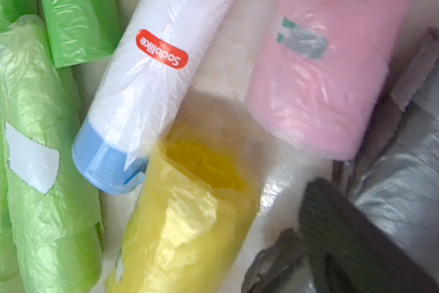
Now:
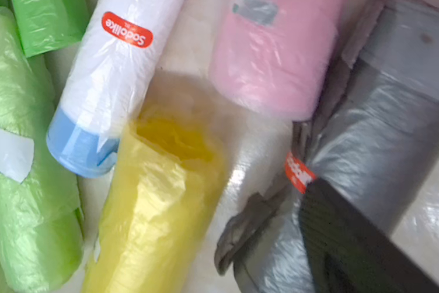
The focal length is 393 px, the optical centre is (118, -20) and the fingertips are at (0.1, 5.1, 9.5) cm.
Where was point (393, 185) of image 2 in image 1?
out of view
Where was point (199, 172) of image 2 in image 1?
[231, 202]
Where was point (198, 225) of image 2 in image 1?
[226, 255]
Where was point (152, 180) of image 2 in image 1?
[182, 206]
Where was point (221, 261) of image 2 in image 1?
out of view
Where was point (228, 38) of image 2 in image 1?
[271, 68]
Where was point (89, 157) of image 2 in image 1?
[116, 174]
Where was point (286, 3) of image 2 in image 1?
[337, 39]
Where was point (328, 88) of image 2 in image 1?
[375, 127]
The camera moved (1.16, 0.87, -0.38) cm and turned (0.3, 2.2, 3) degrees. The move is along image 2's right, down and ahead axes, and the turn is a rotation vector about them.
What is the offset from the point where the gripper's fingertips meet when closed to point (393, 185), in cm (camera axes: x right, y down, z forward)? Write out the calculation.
In image 1: out of view, so can't triangulate
Depth by eye: about 15.4 cm
Right of the camera: about 10.8 cm
Down from the camera: about 7.5 cm
From the fingertips = (right, down, depth) - fingertips = (10.8, 7.5, 15.4) - (0.1, 5.1, 9.5) = (10.7, 2.4, 5.9) cm
Between the fingers? no
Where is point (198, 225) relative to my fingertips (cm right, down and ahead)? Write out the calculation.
In image 1: (226, 255)
Lens distortion: small
Corrected for the turn = (226, 255) rotated by (-0.3, -2.2, -3) degrees = (224, 250)
Disparity in x = 224 - 198 = 26 px
Pixels from centre = 224 - 118 = 106 px
Depth = (focal length * move right - pixels from centre * move ahead) / disparity = (393 * 1.16 - 106 * (-0.38)) / 26 = (455.88 - (-40.28)) / 26 = 496.16 / 26 = 19.1 cm
Right of the camera: about 3.9 cm
Down from the camera: about 11.1 cm
From the fingertips = (right, down, depth) - fingertips = (3.9, 11.1, 19.1) - (0.1, 5.1, 9.5) = (3.8, 6.0, 9.6) cm
Between the fingers? no
